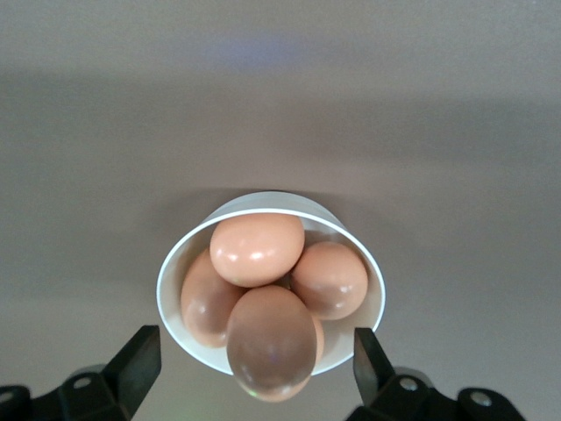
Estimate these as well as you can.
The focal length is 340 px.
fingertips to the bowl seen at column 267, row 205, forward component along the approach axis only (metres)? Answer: 0.012 metres.
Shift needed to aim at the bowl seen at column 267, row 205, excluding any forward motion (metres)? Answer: 0.004 metres right and 0.062 metres up.
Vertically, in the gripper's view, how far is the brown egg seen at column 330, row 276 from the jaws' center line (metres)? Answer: 0.025 metres up.
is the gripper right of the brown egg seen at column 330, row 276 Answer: No.
